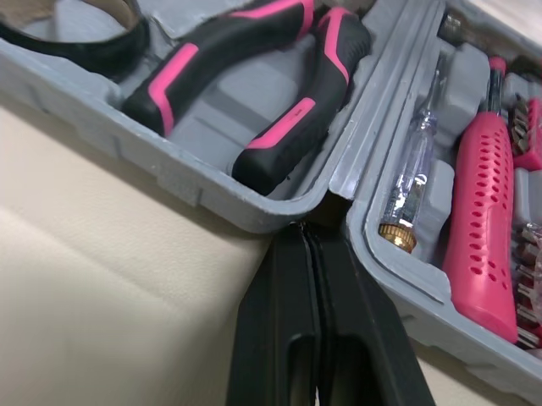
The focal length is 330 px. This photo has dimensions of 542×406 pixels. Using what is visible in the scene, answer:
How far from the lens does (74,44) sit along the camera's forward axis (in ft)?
0.285

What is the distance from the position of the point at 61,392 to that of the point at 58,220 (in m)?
0.040

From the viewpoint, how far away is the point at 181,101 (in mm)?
91

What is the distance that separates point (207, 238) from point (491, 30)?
0.179m

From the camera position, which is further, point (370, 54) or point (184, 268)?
point (370, 54)

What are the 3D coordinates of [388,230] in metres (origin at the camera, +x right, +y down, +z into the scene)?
(0.030, 0.007, 0.088)

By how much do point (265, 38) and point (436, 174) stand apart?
0.073 metres

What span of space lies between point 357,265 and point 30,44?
0.311ft

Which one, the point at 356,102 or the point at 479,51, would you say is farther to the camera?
the point at 479,51

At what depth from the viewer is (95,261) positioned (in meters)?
0.082

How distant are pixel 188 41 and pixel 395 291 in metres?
0.086

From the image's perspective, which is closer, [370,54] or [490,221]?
[490,221]

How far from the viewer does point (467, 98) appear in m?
0.134

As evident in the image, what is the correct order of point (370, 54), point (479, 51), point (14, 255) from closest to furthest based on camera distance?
point (14, 255) < point (370, 54) < point (479, 51)

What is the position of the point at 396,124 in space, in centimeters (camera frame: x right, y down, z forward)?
(3.9, -2.5, 10.6)

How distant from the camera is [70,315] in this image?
0.076 m

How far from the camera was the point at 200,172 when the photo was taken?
7.6 centimetres

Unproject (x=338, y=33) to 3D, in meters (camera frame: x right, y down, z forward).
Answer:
(0.022, -0.059, 0.116)

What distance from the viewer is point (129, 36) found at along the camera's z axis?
3.76 inches

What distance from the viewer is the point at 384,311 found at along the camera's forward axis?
0.198 feet

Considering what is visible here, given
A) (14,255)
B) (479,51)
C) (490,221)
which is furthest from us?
(479,51)

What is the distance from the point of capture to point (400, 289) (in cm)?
7.5
